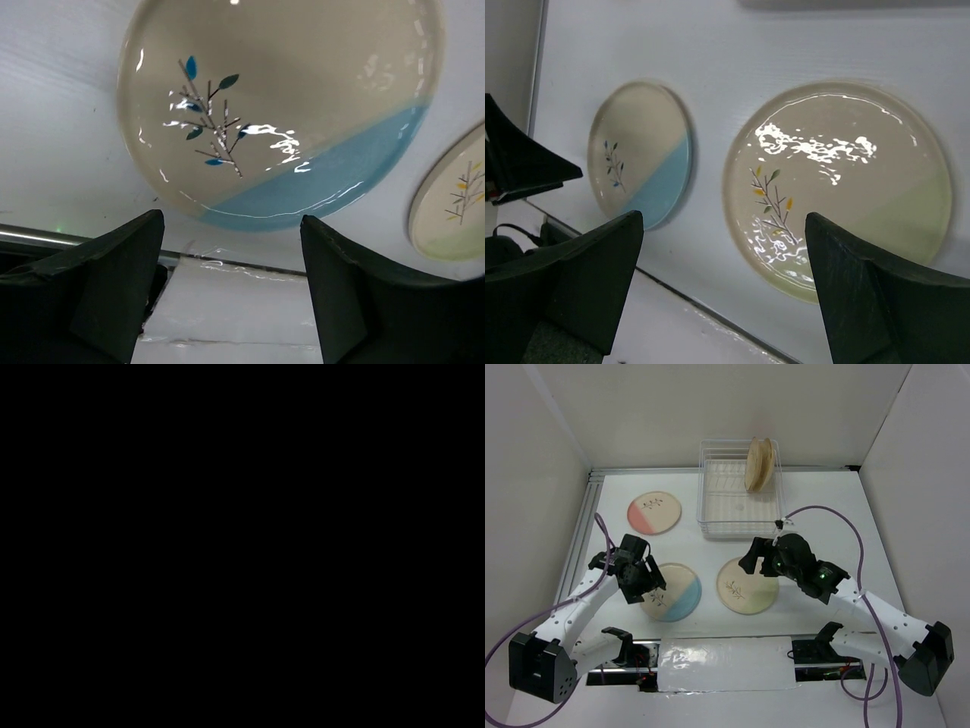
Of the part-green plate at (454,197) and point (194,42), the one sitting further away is the part-green plate at (454,197).
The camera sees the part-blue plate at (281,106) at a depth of 194 mm.
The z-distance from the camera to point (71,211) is 221 mm.
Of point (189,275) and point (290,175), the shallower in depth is point (290,175).
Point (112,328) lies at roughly 93 mm from the camera.
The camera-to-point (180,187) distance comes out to 223 mm.
